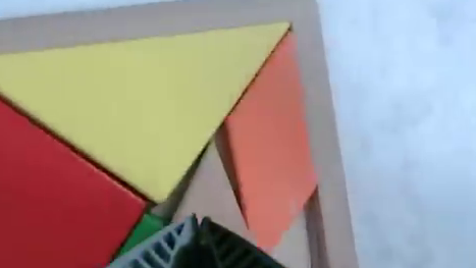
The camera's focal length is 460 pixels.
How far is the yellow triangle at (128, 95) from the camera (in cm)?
13.6
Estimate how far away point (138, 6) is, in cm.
13.6
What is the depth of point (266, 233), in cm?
14.3
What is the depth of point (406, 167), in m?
0.16
